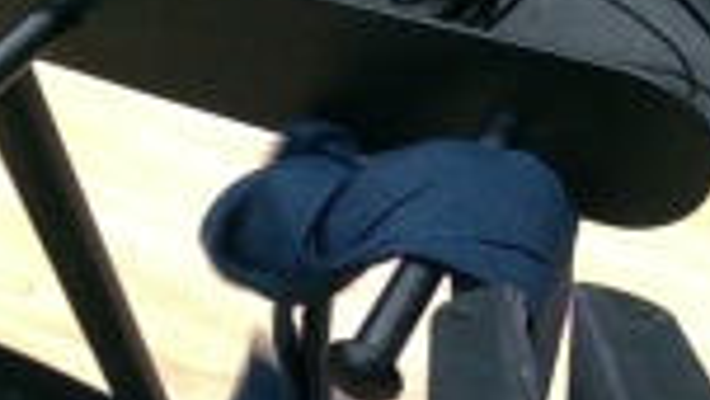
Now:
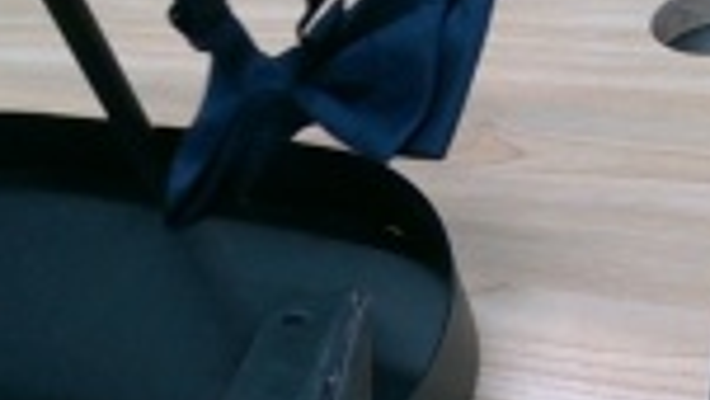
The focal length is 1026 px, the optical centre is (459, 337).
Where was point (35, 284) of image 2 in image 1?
out of view
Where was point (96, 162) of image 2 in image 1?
out of view
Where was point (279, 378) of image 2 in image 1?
on the gripper
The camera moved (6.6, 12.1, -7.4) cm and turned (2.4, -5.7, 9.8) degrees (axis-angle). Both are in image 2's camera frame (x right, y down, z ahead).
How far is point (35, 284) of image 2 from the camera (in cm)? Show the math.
Match in image 1: out of view, so can't triangulate
Depth by eye ≈ 36.0 cm
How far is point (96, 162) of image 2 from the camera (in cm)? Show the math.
Match in image 1: out of view, so can't triangulate
Depth by eye ≈ 38.5 cm
